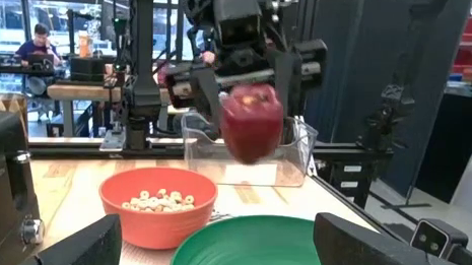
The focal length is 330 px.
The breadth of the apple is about 5.3 centimetres.
